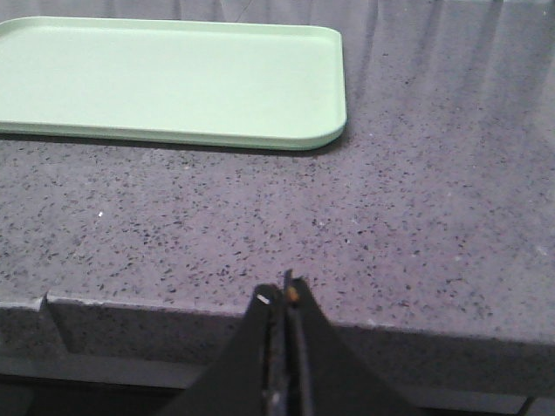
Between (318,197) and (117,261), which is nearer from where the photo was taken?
(117,261)

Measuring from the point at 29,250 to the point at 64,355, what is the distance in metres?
0.051

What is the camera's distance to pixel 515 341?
167 mm

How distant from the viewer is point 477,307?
17.8 cm

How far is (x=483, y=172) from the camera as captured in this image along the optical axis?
262 mm

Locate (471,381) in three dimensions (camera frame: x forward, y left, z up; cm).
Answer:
(18.0, -8.0, -7.1)

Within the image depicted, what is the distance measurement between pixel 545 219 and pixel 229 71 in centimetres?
27.6

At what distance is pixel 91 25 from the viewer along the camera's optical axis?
48.9 cm

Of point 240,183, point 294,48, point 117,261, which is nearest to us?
point 117,261

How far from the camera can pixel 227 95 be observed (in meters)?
0.345

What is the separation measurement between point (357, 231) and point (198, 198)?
88 millimetres

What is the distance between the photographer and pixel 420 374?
18.1 centimetres

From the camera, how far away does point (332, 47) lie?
1.456ft

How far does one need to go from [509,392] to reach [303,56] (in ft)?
1.124

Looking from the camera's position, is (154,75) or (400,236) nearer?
(400,236)

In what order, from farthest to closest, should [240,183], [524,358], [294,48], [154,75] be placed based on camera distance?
[294,48]
[154,75]
[240,183]
[524,358]

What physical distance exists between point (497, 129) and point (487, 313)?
0.585ft

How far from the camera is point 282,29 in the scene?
1.561ft

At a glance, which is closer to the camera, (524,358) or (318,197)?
(524,358)

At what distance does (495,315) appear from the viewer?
0.575ft

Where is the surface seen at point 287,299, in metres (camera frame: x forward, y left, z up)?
(0.101, -0.002, -0.021)

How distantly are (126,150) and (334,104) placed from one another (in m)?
0.158

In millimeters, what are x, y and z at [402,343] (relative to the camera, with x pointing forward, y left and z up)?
(172, -49, -53)
